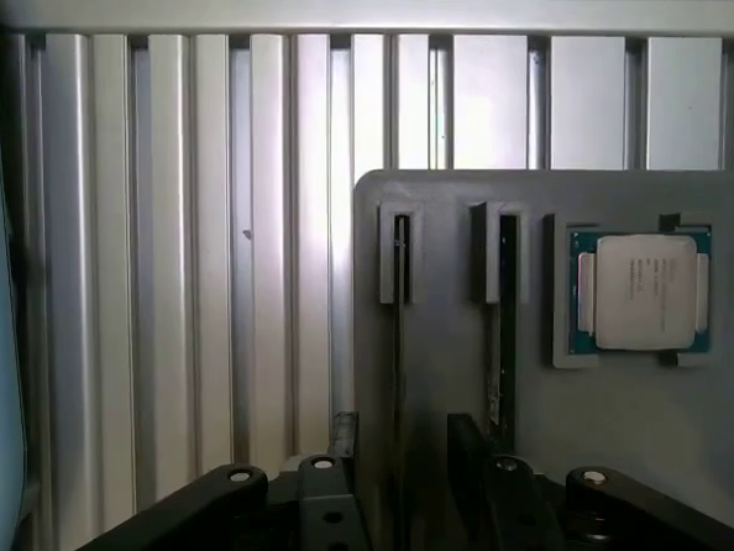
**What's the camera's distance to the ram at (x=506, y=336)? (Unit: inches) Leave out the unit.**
6.6

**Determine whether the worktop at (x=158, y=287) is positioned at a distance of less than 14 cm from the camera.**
no

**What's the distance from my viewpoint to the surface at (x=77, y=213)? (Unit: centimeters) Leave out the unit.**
19.3

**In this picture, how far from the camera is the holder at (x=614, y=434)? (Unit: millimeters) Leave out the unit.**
191

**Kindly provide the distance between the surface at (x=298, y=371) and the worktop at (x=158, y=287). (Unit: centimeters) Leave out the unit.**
6.5

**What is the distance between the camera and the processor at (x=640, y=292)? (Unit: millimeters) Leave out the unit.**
176

